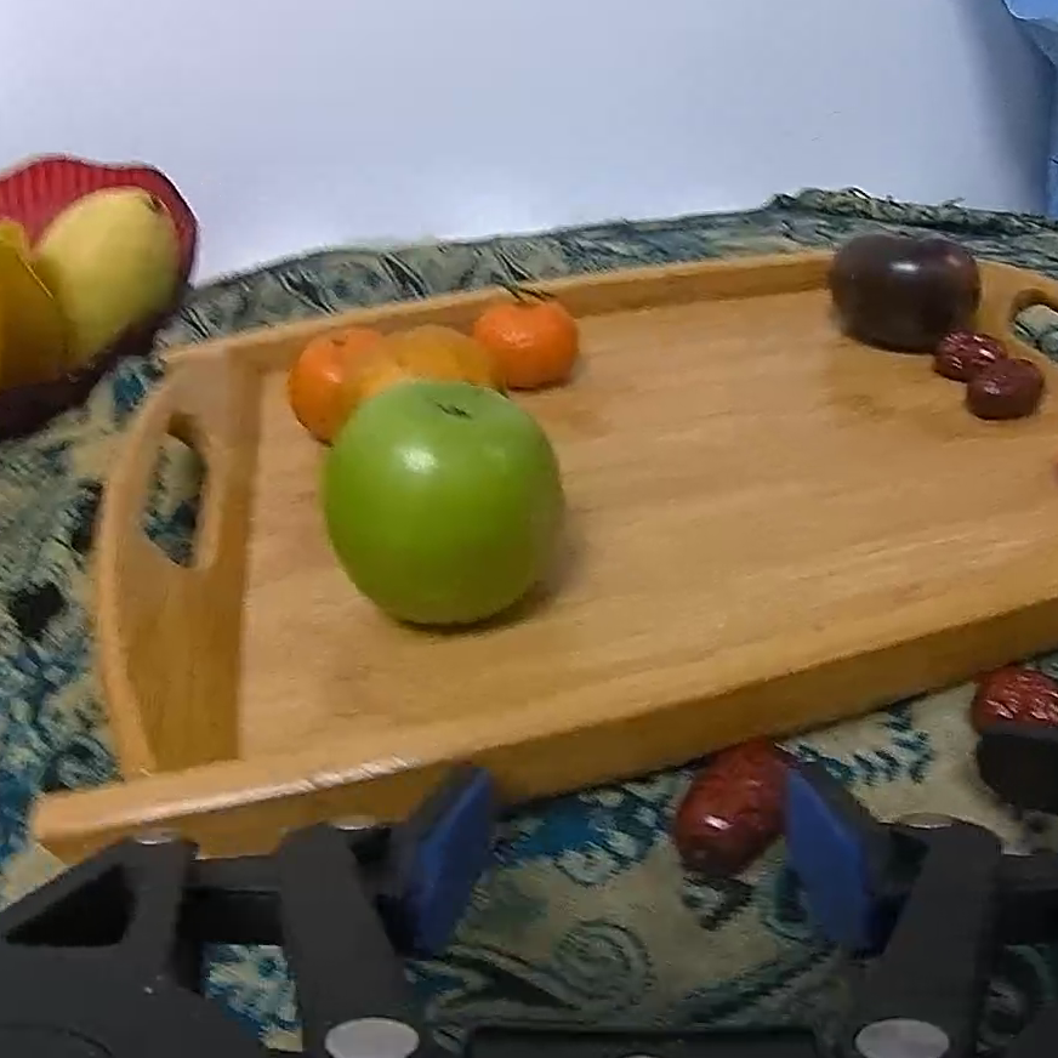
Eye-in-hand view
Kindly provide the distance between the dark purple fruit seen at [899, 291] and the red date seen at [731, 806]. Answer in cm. 24.7
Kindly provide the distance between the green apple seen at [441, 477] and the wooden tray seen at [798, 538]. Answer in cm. 11.0
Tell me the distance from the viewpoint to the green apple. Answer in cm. 20.2
